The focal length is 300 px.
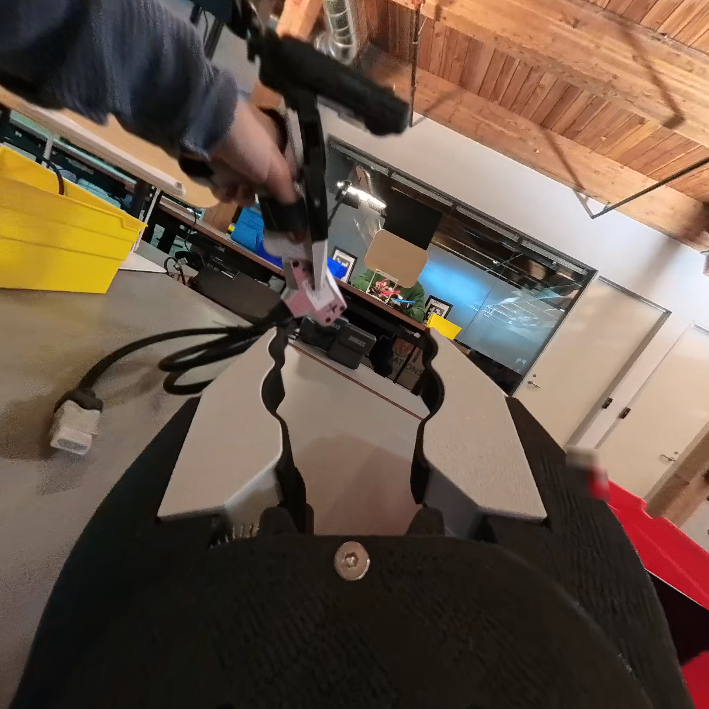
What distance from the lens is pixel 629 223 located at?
11.253ft

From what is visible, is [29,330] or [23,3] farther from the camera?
[29,330]

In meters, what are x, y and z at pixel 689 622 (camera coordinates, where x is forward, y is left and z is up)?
(0.209, -0.236, -0.188)

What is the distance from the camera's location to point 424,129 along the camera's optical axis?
3.605 meters

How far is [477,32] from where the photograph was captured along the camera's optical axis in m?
2.338

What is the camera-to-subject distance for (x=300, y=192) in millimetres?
249

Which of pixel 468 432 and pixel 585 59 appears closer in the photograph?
pixel 468 432

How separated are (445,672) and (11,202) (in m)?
0.393

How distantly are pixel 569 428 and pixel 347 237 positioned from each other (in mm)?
3853

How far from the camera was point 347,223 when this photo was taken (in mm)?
3931

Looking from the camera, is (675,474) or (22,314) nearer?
(22,314)

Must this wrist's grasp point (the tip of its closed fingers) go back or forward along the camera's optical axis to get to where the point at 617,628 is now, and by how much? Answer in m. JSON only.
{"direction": "back", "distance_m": 0.108}

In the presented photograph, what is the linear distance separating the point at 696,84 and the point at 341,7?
2639 mm

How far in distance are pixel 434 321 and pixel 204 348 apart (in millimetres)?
1920

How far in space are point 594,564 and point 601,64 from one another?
353.6 cm

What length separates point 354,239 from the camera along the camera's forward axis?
395.6 centimetres

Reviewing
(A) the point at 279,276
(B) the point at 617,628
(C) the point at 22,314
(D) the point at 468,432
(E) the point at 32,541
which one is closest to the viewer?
(B) the point at 617,628

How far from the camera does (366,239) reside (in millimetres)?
3943

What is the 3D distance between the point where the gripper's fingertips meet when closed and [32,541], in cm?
16.5

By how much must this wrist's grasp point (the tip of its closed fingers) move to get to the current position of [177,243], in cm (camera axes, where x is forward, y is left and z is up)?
(261.2, 164.9, 101.5)

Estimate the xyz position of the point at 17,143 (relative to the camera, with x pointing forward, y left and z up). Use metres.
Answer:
(2.020, 2.285, 1.435)

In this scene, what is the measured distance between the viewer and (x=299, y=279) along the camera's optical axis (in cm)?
31.4

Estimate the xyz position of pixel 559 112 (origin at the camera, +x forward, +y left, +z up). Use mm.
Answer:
(3068, -2115, 2500)

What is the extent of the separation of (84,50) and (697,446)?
4.040 meters

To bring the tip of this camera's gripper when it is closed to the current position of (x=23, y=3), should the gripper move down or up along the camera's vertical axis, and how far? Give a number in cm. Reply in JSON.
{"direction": "up", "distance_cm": 14.7}

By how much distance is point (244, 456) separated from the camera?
0.239ft

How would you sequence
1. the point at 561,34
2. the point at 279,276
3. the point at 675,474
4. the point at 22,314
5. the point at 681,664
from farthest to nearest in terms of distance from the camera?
the point at 675,474 > the point at 561,34 > the point at 279,276 > the point at 22,314 > the point at 681,664
